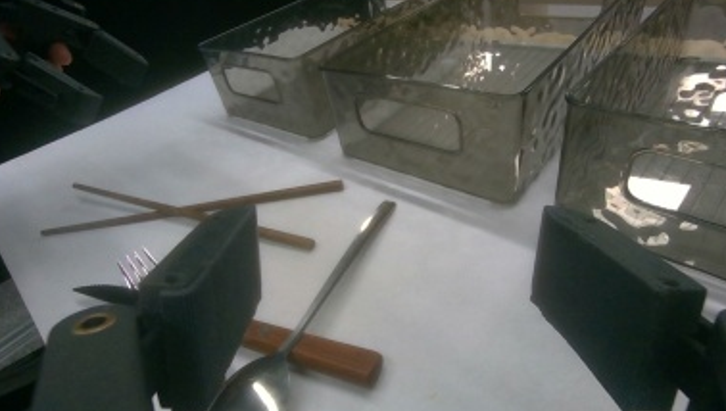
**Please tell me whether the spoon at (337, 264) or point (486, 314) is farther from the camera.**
I think the spoon at (337, 264).

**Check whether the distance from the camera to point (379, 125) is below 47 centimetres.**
Yes

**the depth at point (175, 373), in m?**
About 0.071 metres.

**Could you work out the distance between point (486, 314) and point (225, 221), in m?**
That's roughly 0.156 metres.

